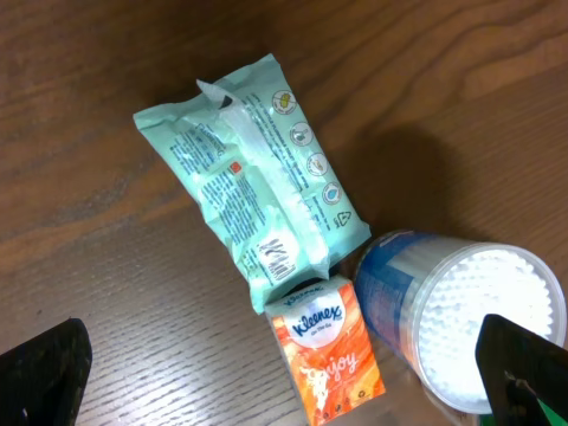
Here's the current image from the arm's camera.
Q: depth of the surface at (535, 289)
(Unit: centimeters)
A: 18.7 centimeters from the camera.
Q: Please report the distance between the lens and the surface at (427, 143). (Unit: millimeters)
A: The surface at (427, 143) sits about 253 millimeters away.
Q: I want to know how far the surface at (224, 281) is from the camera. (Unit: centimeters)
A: The depth is 23.2 centimeters.
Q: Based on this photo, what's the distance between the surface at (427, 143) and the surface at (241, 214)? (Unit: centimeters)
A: About 13.3 centimeters apart.
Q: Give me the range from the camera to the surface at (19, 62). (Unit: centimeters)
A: It's about 20.0 centimeters away.
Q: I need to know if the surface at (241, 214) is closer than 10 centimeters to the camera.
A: nope
